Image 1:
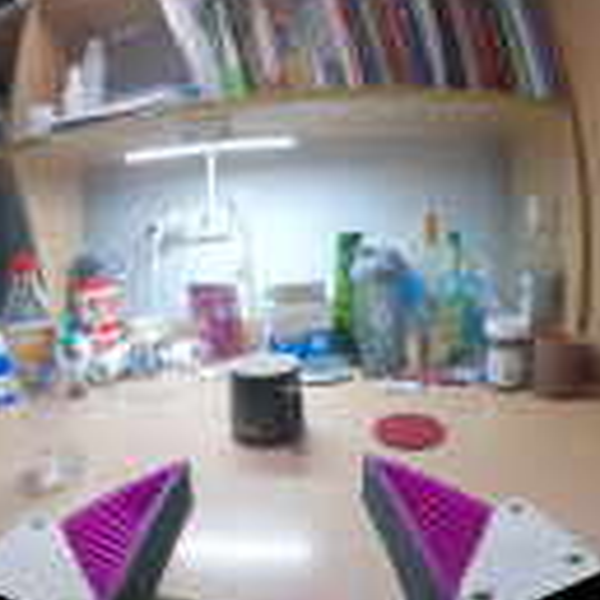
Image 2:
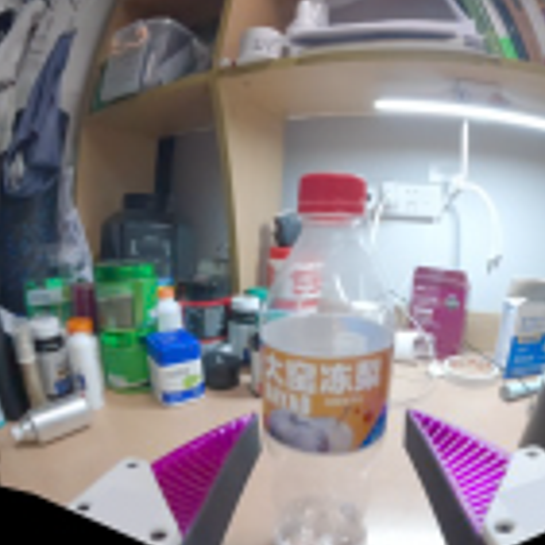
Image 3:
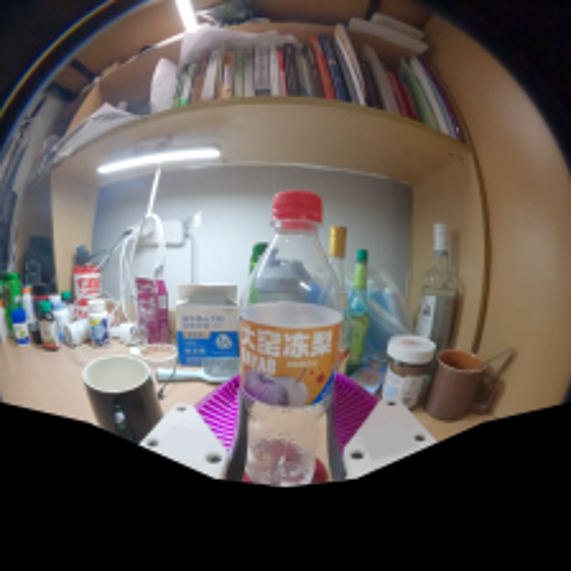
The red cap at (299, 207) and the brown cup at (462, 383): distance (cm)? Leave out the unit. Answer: 32.9
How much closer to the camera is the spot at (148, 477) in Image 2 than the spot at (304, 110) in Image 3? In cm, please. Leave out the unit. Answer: 18.3
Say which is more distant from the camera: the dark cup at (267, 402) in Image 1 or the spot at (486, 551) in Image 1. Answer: dark cup at (267, 402) in Image 1
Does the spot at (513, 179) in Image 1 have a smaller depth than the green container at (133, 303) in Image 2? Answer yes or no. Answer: No
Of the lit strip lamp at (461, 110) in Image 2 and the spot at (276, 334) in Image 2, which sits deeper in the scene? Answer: lit strip lamp at (461, 110) in Image 2
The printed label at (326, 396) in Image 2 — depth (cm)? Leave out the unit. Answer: 12.1
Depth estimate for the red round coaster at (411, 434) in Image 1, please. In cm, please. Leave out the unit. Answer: 48.3
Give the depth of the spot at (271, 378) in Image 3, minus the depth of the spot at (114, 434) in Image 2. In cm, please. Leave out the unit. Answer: -23.4
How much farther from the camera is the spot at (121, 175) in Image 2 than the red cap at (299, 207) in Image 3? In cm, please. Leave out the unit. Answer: 64.3
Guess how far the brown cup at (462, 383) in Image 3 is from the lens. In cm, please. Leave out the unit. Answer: 21.7
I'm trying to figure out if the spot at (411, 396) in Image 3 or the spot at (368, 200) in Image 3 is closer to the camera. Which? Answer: spot at (411, 396) in Image 3
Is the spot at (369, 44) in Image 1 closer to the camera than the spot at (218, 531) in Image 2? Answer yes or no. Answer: No
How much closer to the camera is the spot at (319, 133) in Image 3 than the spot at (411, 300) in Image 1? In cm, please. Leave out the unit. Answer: 35.5
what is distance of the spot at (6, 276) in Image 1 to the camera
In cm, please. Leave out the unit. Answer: 78.0
